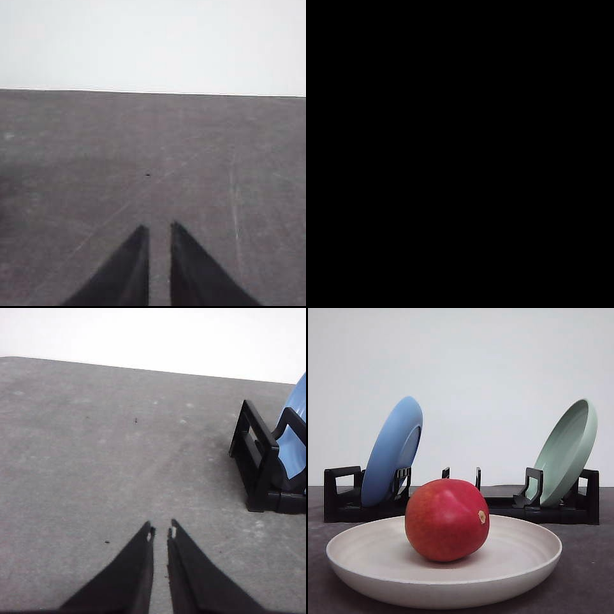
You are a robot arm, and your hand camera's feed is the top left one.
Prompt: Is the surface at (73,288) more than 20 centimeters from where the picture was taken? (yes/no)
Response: Yes.

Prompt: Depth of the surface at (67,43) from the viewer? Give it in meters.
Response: 0.702 meters from the camera.

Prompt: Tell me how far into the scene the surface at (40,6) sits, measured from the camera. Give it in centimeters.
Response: It's roughly 67.5 centimeters from the lens.

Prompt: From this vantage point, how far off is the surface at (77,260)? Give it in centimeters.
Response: 34.7 centimeters from the camera.

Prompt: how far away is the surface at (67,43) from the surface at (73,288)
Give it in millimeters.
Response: About 481 millimeters.

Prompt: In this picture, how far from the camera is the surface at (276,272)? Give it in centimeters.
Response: The camera is 34.5 centimeters from the surface at (276,272).

